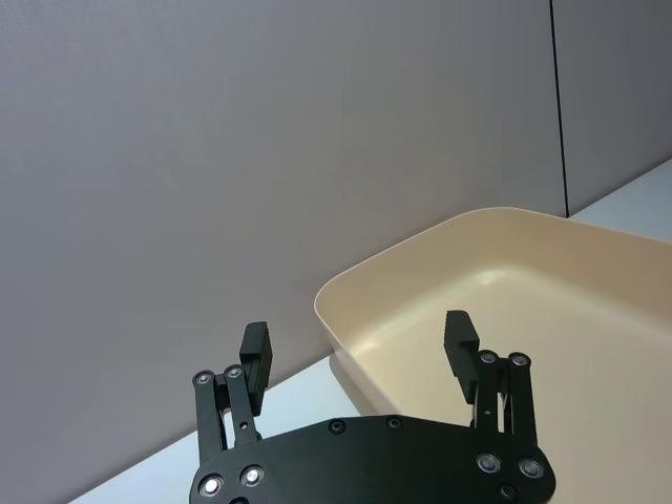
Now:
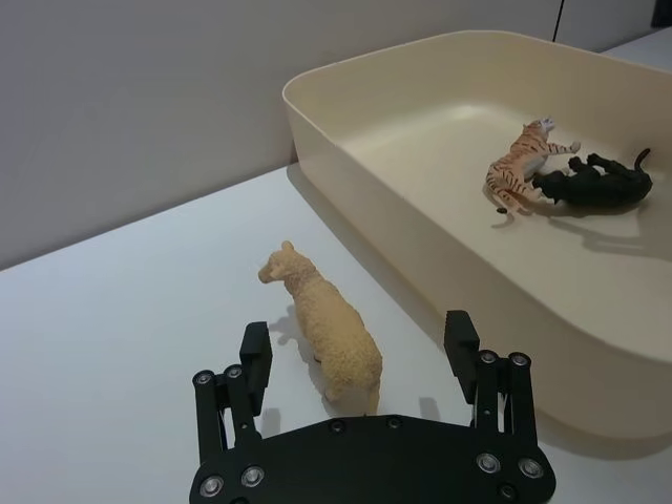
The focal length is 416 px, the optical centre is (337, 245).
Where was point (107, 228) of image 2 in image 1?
[176, 438]
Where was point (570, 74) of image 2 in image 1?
[573, 239]
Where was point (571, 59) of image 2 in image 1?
[570, 227]
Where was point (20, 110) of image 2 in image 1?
[108, 360]
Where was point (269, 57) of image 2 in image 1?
[299, 272]
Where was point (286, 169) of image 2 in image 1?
[328, 358]
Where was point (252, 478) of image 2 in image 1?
on the gripper
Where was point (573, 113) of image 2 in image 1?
[588, 273]
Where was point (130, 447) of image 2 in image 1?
out of view
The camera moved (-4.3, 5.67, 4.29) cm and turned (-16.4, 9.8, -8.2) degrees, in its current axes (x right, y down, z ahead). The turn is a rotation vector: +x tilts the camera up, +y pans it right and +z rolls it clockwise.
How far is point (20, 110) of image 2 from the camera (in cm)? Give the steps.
In image 1: (108, 360)
Lens distortion: small
Without the rotation = (108, 360) rotated by (16.4, -9.8, 8.2) degrees = (6, 203)
Parallax in y = 203 - 110 = 93 px
Pixels from centre = 203 - 245 = -42 px
Depth = (focal length × move down - pixels from centre × move ahead) / parallax = (416 × 5.67 - (-42) × 4.29) / 93 = (2358.72 - (-180.18)) / 93 = 2538.9 / 93 = 27.3 cm
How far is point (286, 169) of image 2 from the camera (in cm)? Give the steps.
In image 1: (328, 358)
Lens distortion: small
Without the rotation = (328, 358) rotated by (16.4, -9.8, 8.2) degrees = (250, 230)
Parallax in y = 230 - 169 = 61 px
Pixels from centre = 230 - 245 = -15 px
Depth = (focal length × move down - pixels from centre × move ahead) / parallax = (416 × 5.67 - (-15) × 4.29) / 61 = (2358.72 - (-64.35)) / 61 = 2423.07 / 61 = 39.7 cm
